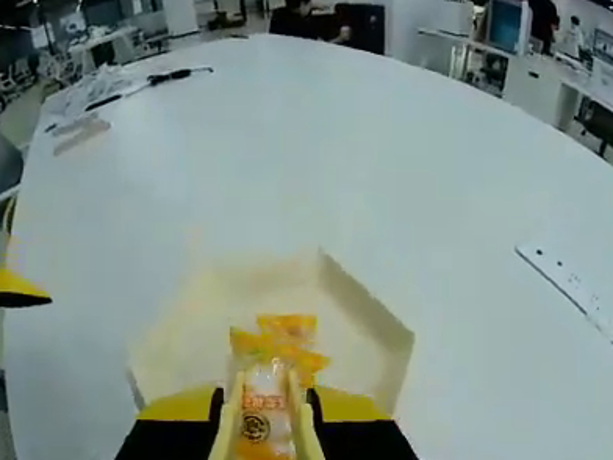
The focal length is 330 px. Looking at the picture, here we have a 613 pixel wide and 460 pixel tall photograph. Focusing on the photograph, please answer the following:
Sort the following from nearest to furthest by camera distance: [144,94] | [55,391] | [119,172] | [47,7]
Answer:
[55,391]
[119,172]
[144,94]
[47,7]

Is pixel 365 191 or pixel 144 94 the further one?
pixel 144 94

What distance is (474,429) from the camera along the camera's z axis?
0.206m

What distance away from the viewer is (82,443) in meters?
0.183

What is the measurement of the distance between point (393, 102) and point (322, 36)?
196.8 cm

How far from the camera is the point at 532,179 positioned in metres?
0.482

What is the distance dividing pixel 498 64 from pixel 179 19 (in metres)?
5.219

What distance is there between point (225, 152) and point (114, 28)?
20.340ft

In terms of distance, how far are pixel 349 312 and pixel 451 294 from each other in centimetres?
11.3

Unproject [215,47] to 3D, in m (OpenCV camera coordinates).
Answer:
(-0.390, -0.833, 1.294)

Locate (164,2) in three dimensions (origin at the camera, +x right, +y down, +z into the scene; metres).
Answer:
(-2.380, -4.159, 4.506)

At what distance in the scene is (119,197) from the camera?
432 mm

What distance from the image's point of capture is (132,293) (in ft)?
1.002

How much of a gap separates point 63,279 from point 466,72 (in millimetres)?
3645

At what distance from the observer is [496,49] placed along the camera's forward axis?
172.6 cm

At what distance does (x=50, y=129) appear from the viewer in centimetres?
71.3

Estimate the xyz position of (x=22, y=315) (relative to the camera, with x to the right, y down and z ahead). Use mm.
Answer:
(-328, 97, 270)

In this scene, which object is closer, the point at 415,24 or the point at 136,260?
the point at 136,260

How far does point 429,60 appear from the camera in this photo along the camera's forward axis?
264.7cm

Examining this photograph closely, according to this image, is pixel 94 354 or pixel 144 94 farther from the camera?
pixel 144 94

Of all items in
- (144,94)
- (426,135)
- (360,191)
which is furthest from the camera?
(144,94)

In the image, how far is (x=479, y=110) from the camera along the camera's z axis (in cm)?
70.5

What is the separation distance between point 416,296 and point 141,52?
567.9 centimetres
